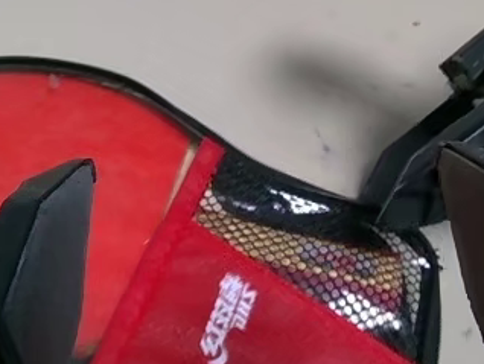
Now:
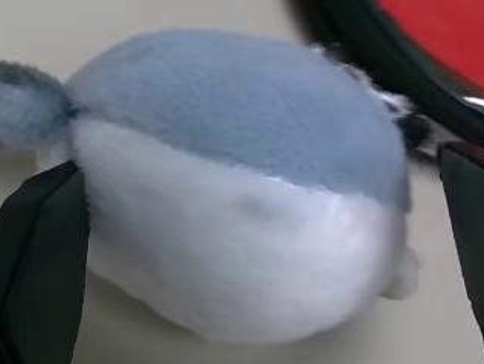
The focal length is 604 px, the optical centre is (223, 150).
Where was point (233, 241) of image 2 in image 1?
out of view
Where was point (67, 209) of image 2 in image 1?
on the gripper
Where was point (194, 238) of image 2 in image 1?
out of view
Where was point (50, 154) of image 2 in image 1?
out of view
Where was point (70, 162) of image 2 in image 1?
moved
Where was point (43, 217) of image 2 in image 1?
on the gripper
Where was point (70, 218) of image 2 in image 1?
on the gripper
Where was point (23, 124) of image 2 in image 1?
out of view
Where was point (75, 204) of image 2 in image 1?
on the gripper
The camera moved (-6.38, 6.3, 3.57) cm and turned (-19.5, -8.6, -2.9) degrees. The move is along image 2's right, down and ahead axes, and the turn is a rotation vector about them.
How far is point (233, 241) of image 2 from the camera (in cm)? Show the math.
In image 1: out of view, so can't triangulate
Depth ~ 10.8 cm
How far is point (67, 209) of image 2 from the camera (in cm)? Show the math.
In image 1: it moves with the camera, so can't triangulate
Depth ~ 10.5 cm
